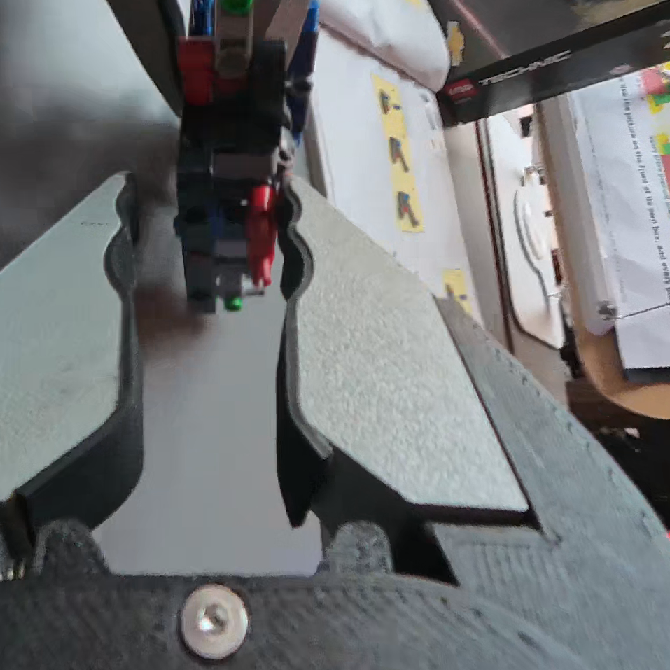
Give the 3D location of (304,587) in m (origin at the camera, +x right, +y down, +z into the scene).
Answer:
(-0.004, 0.023, 0.058)

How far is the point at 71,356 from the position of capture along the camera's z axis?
0.08m

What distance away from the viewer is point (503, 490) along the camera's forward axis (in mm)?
75

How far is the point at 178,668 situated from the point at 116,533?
12.6cm

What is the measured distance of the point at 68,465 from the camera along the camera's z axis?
0.214 ft

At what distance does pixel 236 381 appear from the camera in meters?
0.21

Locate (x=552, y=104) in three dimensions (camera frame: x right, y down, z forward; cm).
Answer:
(16.8, -18.8, 47.4)

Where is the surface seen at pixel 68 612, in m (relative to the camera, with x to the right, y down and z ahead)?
(-0.024, 0.024, 0.051)

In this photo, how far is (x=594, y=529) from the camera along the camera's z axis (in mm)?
73

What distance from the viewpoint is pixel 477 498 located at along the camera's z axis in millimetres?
73

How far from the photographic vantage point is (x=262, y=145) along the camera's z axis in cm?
12.5

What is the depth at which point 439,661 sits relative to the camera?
56 millimetres

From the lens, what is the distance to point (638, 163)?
483 millimetres
